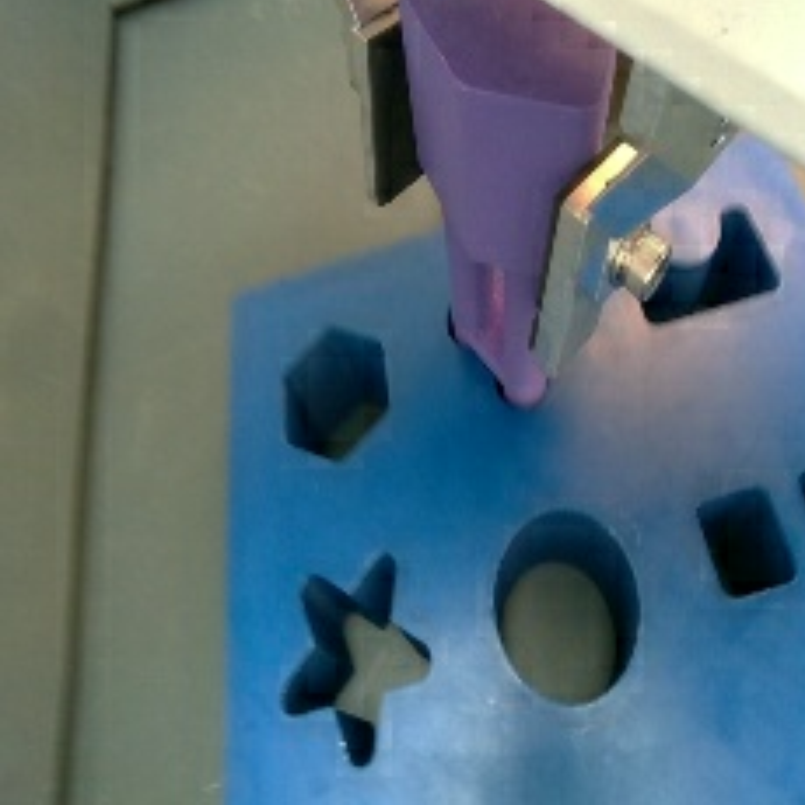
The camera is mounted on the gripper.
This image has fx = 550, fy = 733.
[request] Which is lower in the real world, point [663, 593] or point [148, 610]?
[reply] It's point [148, 610].
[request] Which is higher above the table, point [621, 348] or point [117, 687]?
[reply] Point [621, 348] is higher.
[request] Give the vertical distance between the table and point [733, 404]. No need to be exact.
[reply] Its height is 5 cm.
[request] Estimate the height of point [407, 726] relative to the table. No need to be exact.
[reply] Its height is 5 cm.
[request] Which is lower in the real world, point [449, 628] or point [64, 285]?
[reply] Point [64, 285] is lower.
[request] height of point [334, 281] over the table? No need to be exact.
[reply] Its height is 5 cm.
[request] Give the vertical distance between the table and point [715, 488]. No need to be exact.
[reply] It's 5 cm up.
